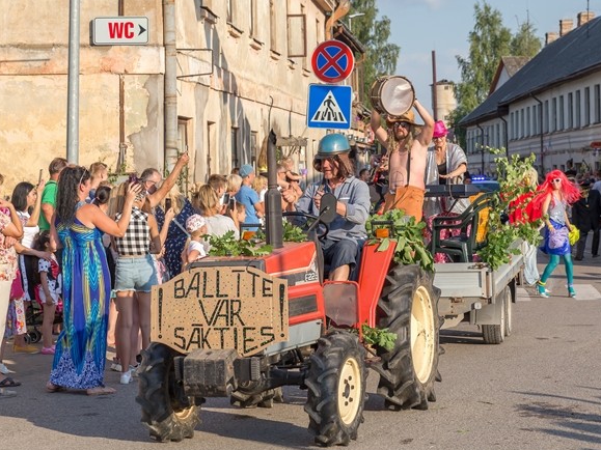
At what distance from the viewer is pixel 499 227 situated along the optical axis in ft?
43.2

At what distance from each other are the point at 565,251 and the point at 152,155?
250 inches

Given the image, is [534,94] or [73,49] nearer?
[73,49]

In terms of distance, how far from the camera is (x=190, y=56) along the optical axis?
21.0 meters

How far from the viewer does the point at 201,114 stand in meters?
22.2

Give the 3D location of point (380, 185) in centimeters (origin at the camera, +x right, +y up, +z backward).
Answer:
(82, 41, -1319)

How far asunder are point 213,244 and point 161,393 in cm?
104

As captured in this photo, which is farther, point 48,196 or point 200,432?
point 48,196

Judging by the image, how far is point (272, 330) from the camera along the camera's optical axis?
7864mm

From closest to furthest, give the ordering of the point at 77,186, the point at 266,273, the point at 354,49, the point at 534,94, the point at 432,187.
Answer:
1. the point at 266,273
2. the point at 77,186
3. the point at 432,187
4. the point at 354,49
5. the point at 534,94

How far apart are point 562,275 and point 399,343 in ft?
44.5

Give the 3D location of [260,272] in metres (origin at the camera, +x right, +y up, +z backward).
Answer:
(-0.25, -0.29, -7.90)

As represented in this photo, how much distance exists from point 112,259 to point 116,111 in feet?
22.1

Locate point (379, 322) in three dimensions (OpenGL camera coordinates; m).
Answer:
(0.55, -0.69, -9.03)

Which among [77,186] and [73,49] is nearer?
[77,186]

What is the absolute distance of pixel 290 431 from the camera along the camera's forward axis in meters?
8.50

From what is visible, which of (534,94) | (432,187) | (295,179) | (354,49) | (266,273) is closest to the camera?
(266,273)

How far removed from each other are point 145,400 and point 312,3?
30723 millimetres

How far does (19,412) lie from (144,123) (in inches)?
408

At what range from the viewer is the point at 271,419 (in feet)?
29.6

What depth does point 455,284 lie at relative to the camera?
462 inches

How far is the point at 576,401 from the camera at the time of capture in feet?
30.5

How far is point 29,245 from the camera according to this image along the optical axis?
44.5 ft
